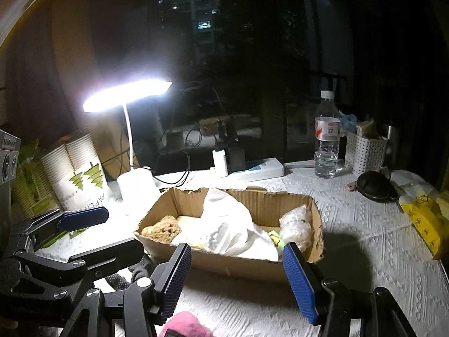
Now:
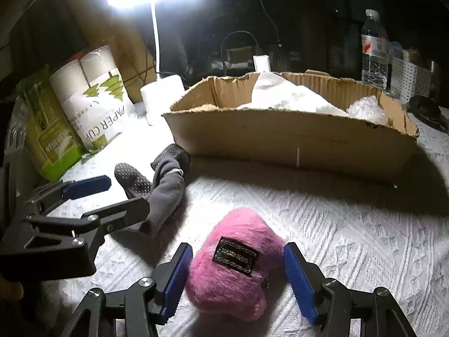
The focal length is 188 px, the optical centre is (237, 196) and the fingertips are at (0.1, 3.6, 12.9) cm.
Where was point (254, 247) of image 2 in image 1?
[184, 334]
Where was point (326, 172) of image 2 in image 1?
[250, 280]
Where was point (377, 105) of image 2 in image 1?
[304, 216]
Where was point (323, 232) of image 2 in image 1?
[239, 325]
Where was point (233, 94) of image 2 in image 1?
[189, 203]
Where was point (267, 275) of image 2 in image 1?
out of view
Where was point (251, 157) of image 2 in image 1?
[197, 267]
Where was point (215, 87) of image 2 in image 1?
[175, 195]
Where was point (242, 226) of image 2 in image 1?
[179, 323]
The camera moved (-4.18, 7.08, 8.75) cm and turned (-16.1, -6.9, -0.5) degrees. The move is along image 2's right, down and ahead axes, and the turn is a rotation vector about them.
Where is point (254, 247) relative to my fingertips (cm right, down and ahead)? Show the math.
In image 1: (184, 334)
Lens distortion: too large to triangulate
Depth by eye ≈ 10.9 cm
Right of the camera = (x - centre x) × depth / focal length = (254 - 237) × 10.9 / 188 = 1.0 cm
Down from the camera = (y - centre y) × depth / focal length = (247 - 196) × 10.9 / 188 = 3.0 cm
From the fingertips = (right, down, depth) - fingertips = (1.0, 3.0, 10.9) - (0.1, 3.6, 12.9) = (0.9, -0.6, -2.0) cm
Would the fingertips close on that exact spot? maybe
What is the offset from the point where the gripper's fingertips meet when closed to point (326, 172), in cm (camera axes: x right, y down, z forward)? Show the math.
In image 1: (250, 280)
Lens distortion: too large to triangulate
Depth by eye ≈ 17.6 cm
Right of the camera ≈ 9.1 cm
Down from the camera ≈ -2.4 cm
From the fingertips = (right, down, depth) - fingertips = (9.1, -2.4, 17.6) - (0.1, 3.6, 12.9) = (9.0, -6.0, 4.7) cm
Would the fingertips close on that exact spot? no
